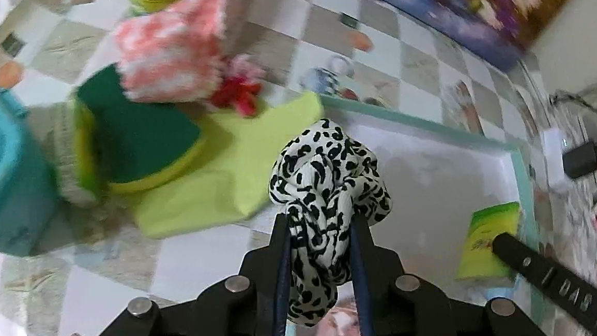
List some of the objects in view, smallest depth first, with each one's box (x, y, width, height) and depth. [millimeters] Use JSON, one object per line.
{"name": "green sponge", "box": [78, 65, 124, 128], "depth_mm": 188}
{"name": "green packet", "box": [456, 202, 64, 78], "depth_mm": 193}
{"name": "yellow-green cloth", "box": [127, 92, 196, 146], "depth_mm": 229}

